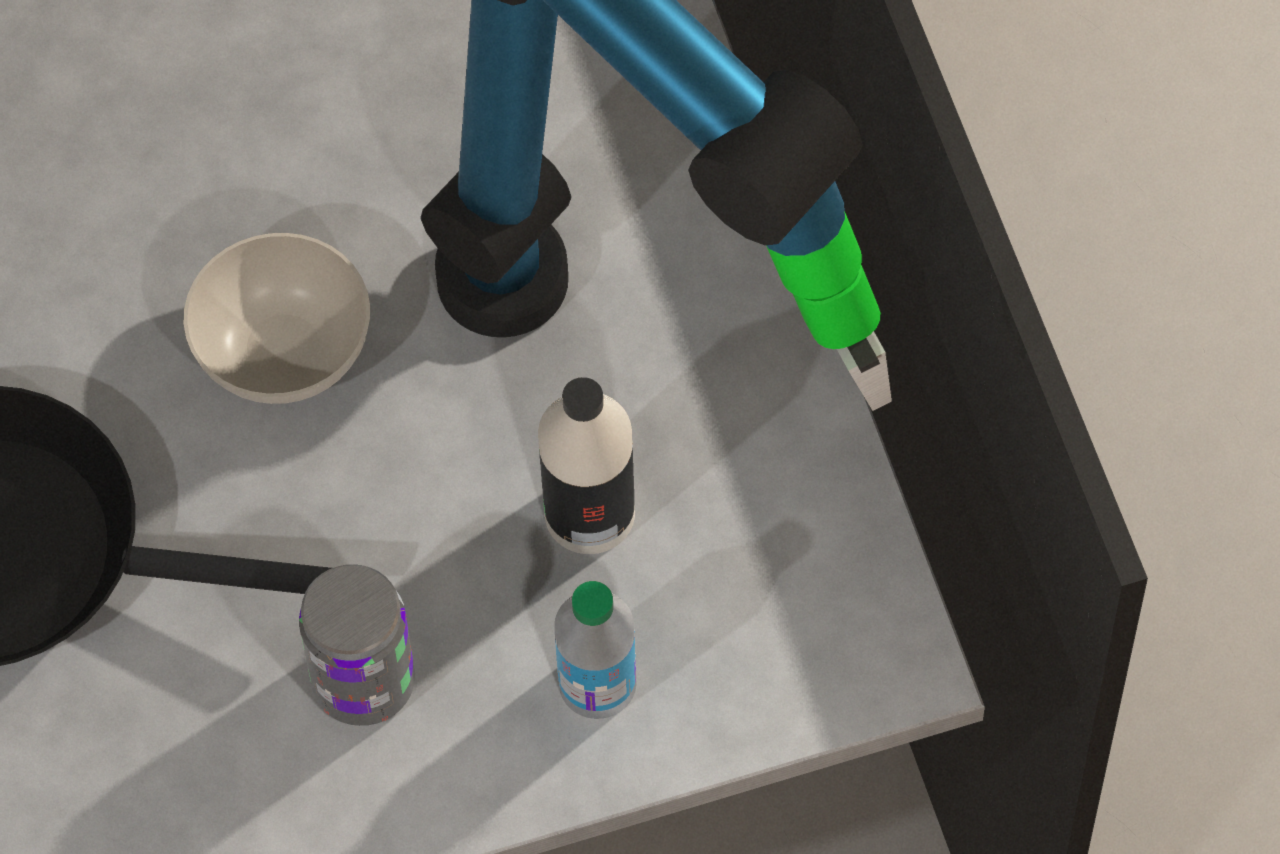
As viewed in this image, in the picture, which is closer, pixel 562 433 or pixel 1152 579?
pixel 562 433

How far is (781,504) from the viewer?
3248mm

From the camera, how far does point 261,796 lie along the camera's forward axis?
3.145m

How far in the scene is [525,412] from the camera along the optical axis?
328.8 cm

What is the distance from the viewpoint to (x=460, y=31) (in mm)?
3448

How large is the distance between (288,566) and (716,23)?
617mm

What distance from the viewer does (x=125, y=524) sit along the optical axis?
321.0cm

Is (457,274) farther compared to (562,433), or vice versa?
(457,274)

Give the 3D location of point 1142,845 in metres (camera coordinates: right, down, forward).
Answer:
(0.483, 0.403, 4.048)

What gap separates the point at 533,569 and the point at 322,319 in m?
0.274

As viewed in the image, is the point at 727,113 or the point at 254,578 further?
the point at 254,578

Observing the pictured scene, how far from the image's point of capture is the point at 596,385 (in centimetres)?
307.5

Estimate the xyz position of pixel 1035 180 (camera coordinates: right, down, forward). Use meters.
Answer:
(0.412, -0.257, 4.385)

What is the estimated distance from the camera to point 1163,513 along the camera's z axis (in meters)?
4.208

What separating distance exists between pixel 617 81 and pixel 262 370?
38.4cm

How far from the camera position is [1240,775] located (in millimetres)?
4079

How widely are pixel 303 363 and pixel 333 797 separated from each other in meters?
0.367
